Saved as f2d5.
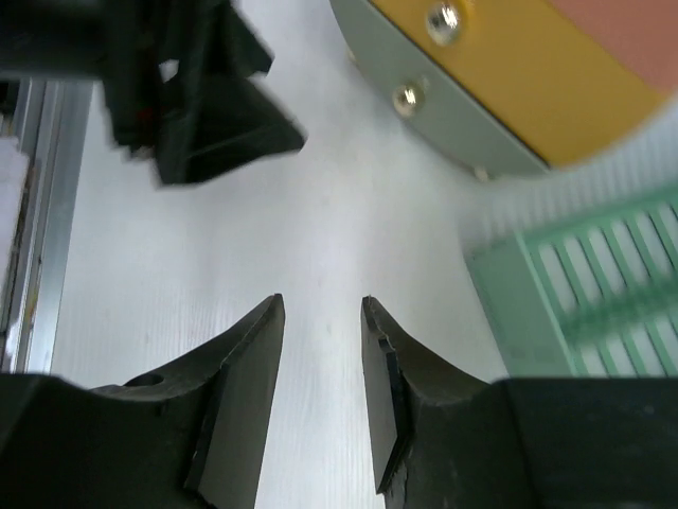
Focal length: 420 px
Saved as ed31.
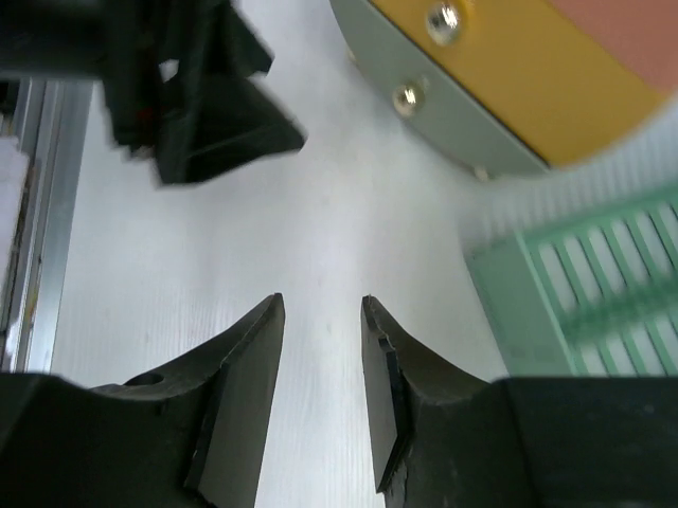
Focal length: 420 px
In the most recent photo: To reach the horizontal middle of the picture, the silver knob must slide left.
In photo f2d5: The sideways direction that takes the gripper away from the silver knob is left.
